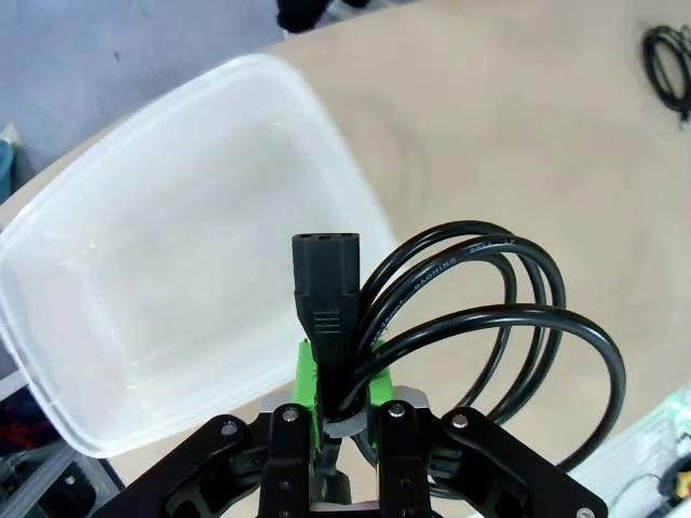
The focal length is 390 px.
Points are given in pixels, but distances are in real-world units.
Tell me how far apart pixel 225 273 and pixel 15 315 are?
0.213 meters

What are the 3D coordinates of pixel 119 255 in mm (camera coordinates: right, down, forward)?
(-224, -11, 346)

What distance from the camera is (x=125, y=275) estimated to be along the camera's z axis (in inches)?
13.77

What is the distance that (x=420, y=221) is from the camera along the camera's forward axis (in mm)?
370

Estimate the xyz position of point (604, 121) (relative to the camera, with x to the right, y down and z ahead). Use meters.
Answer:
(0.305, -0.170, 0.365)

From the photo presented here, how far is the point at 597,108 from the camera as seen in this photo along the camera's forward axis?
363mm

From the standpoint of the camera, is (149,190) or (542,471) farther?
(149,190)

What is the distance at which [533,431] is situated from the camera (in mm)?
412

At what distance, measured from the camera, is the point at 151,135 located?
0.837 feet

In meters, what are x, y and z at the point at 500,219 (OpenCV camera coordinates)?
(0.159, -0.047, 0.374)

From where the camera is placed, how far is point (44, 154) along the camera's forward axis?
1159 mm

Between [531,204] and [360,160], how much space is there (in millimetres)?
185

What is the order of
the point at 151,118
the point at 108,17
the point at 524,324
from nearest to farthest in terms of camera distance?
1. the point at 524,324
2. the point at 151,118
3. the point at 108,17

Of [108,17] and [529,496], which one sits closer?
[529,496]

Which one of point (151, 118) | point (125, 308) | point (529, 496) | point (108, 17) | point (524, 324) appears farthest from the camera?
point (108, 17)

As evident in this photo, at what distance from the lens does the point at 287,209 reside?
35.4 cm

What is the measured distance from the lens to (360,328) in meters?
0.136

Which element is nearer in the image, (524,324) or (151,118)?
(524,324)

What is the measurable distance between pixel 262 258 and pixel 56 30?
1661mm

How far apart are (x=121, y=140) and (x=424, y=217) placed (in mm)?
274

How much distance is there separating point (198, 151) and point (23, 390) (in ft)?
5.057

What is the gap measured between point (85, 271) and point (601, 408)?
0.642 meters

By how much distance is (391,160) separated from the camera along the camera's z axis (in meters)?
0.360
